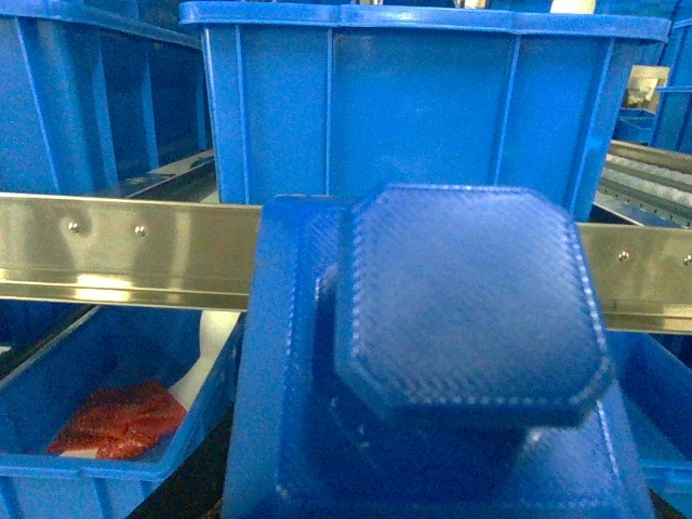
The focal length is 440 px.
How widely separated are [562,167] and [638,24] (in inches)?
4.10

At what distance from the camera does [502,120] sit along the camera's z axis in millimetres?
328

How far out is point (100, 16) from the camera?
352 millimetres

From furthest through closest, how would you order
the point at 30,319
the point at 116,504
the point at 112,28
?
1. the point at 30,319
2. the point at 116,504
3. the point at 112,28

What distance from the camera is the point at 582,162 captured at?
1.122ft

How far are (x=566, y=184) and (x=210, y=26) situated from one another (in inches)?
11.62

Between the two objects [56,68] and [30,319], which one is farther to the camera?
[30,319]

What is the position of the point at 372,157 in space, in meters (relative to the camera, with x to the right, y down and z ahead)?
(0.013, -0.089, 0.341)

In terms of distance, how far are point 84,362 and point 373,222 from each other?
1.022 meters

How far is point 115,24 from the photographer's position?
373 mm

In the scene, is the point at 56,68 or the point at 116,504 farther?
the point at 116,504

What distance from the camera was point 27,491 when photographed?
1.854ft

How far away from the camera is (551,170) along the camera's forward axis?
0.349m

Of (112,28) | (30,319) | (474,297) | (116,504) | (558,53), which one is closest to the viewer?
(474,297)

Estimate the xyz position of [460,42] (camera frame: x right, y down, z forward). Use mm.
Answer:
(73, -161, 307)

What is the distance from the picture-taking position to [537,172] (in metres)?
0.349

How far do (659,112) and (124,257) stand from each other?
1295 millimetres

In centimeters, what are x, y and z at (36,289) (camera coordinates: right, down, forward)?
(-25.5, 1.5, 34.6)

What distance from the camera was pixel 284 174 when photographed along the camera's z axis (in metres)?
0.346

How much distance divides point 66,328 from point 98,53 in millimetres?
713

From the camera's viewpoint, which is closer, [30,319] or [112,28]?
[112,28]

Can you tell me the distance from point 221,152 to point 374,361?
0.319 metres

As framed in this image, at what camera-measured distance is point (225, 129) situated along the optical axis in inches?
13.04
